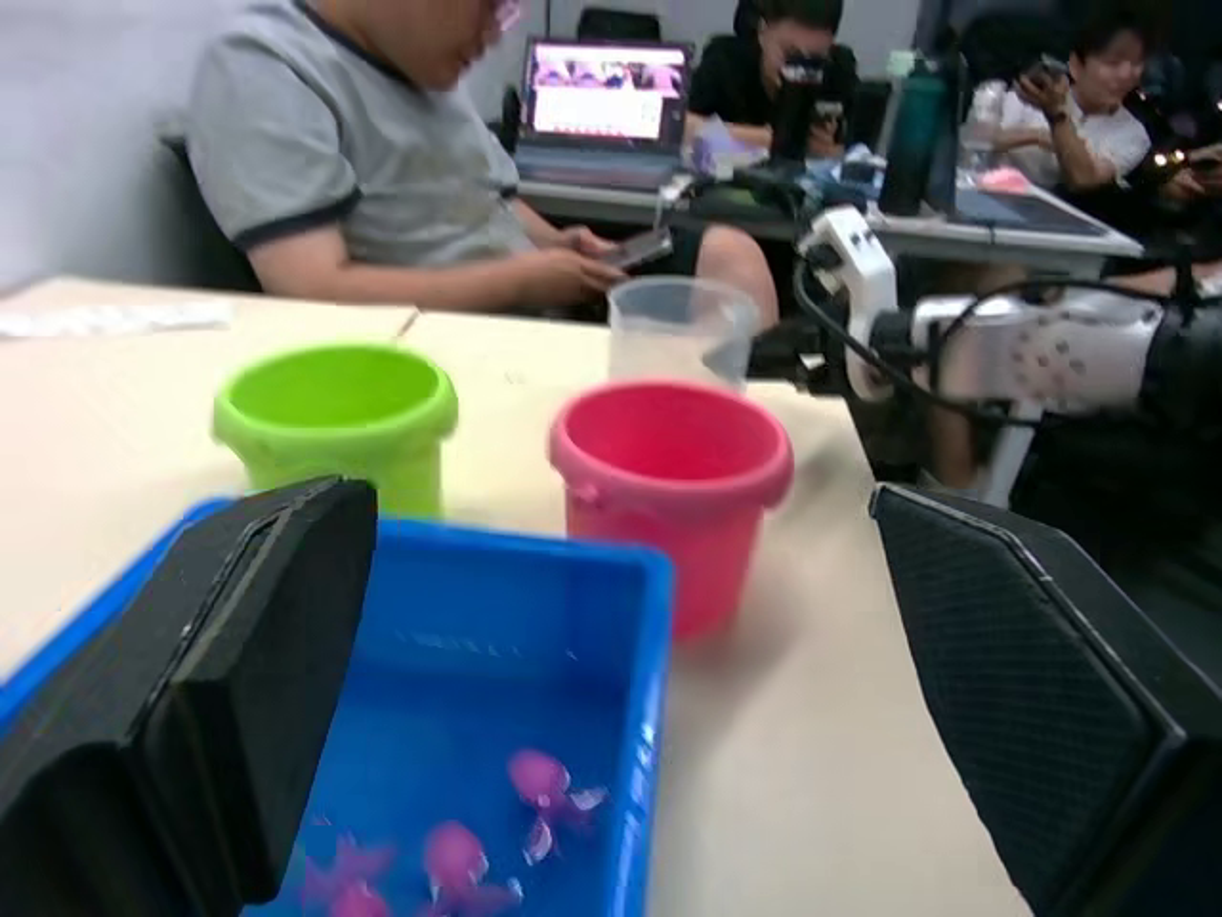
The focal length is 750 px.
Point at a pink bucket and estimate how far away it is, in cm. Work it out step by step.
Position in the image: (638, 488)
Endpoints: (551, 449), (756, 537)
Size in the image = √((756 − 551)² + (537 − 449)²) = 223 px
Physical size ≈ 10.2 cm
Depth = focal length × physical size / size in the image = 750 × 10.2 / 223 = 34.3 cm
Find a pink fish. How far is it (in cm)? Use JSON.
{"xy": [541, 778], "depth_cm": 27.6}
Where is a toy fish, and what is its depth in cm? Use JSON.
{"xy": [455, 864], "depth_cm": 24.5}
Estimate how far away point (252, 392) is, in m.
0.39
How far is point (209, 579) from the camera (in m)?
0.07
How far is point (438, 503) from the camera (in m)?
0.40
